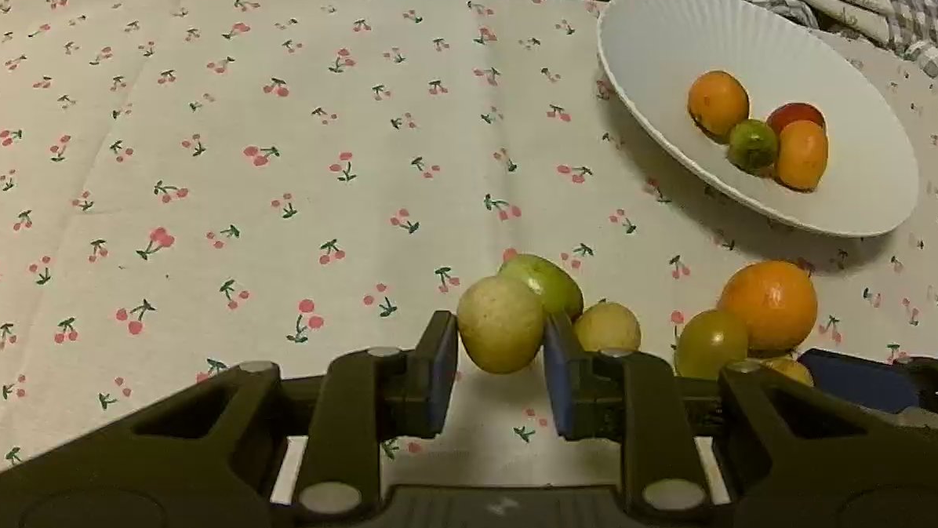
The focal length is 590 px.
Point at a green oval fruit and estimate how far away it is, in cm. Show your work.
Location: (546, 271)
Opposite edges: (511, 257), (582, 312)
Size in pixels = √((582 - 511)² + (312 - 257)²) = 90 px
Real size ≈ 3.4 cm
Depth = focal length · real size / size in pixels = 590 · 3.4 / 90 = 22.3 cm
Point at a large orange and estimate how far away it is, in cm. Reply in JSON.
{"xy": [772, 296], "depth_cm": 21.6}
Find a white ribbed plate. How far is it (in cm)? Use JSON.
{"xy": [659, 38], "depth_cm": 34.7}
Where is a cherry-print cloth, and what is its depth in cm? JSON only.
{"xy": [136, 190], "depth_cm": 23.2}
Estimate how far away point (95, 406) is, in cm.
16.4
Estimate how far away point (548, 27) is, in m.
0.371
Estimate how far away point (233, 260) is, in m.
0.220
